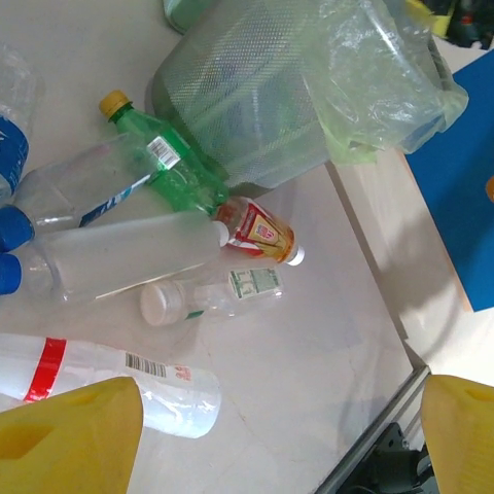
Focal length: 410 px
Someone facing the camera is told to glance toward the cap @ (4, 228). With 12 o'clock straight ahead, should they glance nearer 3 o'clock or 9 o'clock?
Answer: 3 o'clock
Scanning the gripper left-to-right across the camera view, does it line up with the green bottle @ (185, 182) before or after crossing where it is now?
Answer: before
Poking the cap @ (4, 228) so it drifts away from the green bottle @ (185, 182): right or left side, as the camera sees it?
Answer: right
